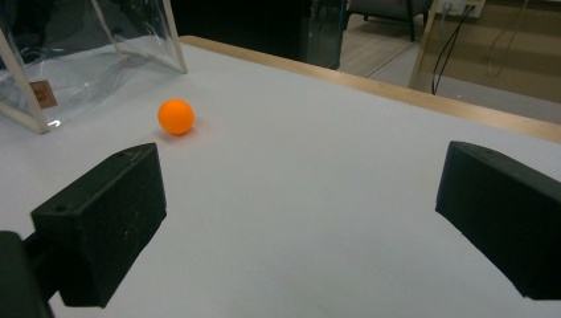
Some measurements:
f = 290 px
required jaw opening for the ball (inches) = 1.5
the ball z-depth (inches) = 12.6
